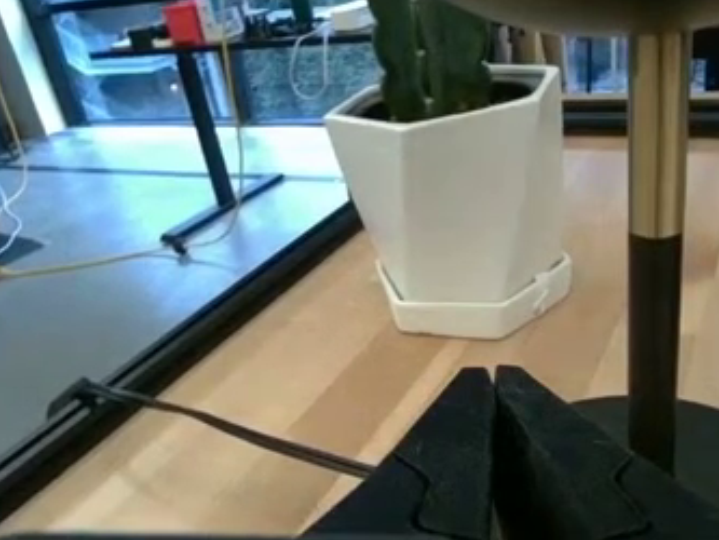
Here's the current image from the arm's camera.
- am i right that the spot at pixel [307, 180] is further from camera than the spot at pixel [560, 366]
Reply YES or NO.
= YES.
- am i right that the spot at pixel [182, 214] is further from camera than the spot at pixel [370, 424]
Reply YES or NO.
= YES.
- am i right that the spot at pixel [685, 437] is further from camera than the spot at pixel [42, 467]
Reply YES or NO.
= NO.
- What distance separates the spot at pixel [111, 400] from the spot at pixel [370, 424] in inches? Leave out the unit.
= 5.9
